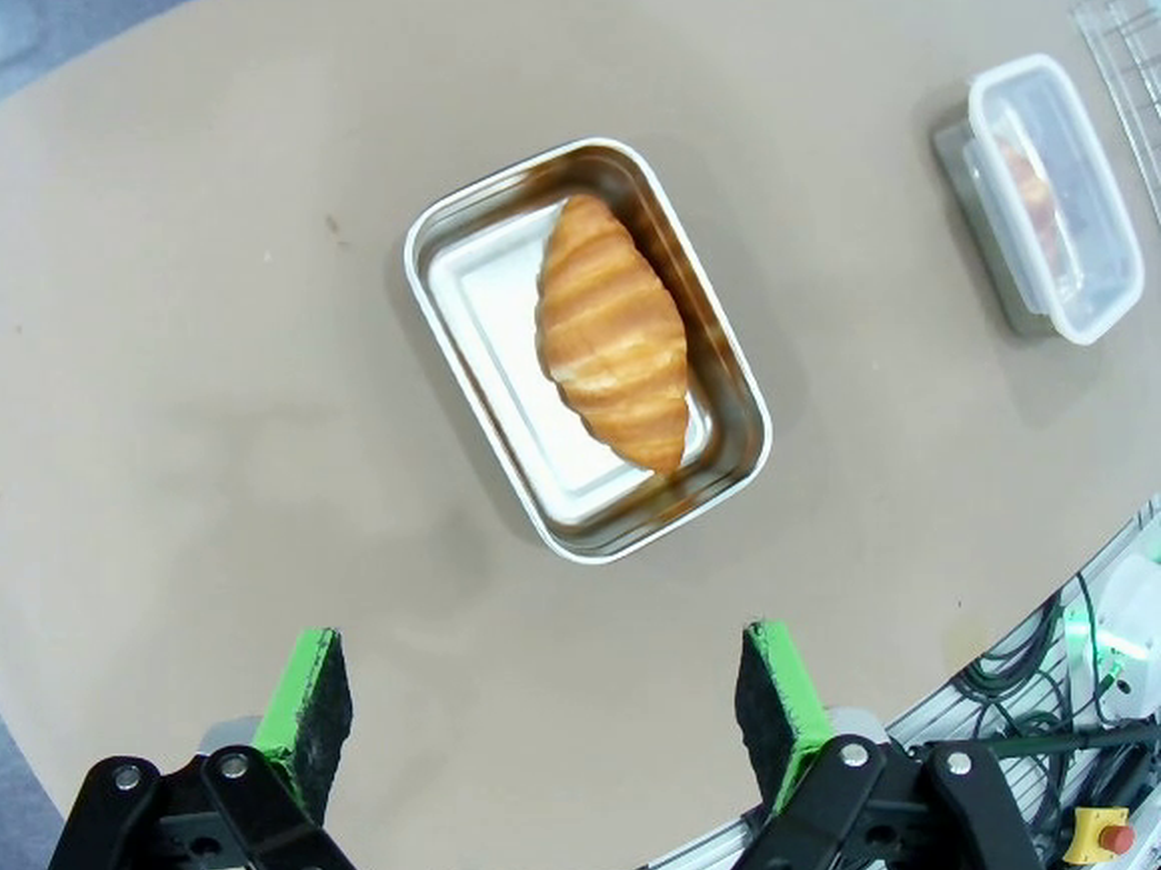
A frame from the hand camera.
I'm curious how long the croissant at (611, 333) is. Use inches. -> 4.8 in
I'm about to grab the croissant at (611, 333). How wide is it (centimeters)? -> 7.0 cm
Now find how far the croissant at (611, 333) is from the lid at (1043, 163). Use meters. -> 0.398 m
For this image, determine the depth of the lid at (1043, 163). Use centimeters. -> 42.0 cm
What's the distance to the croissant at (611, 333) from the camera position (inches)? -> 13.3 in
